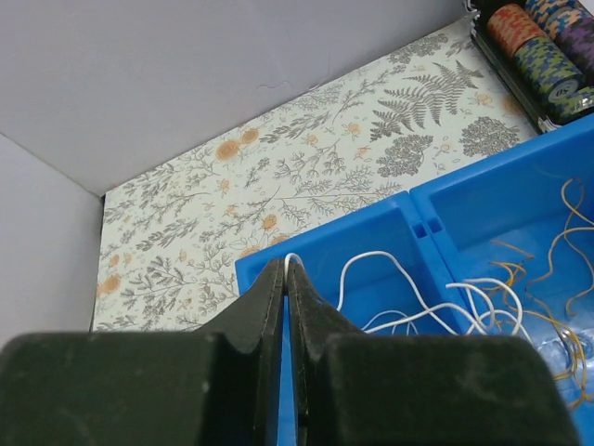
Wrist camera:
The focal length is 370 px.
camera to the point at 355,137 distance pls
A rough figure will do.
19 in
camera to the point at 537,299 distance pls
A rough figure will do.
12 in
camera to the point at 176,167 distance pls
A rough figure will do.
23 in
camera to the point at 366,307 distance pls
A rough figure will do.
14 in
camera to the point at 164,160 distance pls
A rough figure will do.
24 in
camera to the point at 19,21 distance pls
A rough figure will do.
16 in
